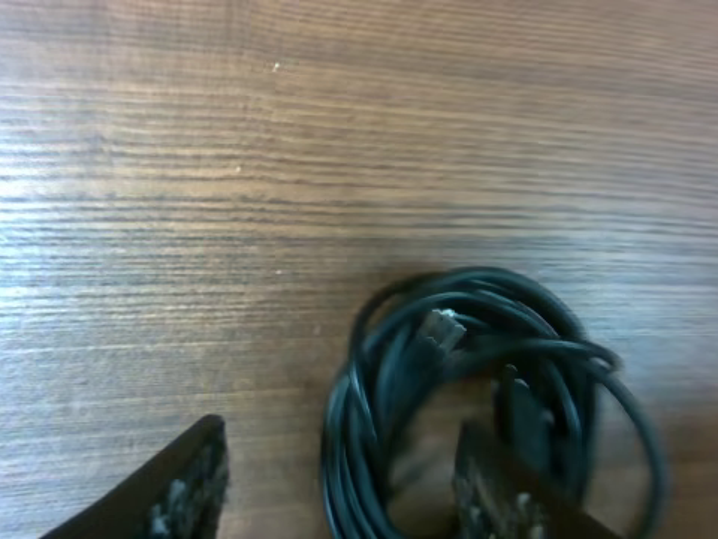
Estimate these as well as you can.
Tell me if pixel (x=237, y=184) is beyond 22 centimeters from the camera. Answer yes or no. No.
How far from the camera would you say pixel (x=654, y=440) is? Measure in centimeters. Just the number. 17.2
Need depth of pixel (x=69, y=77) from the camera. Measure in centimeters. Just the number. 13.0
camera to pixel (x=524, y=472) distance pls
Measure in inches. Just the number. 2.8
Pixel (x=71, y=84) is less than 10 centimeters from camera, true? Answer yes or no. No.
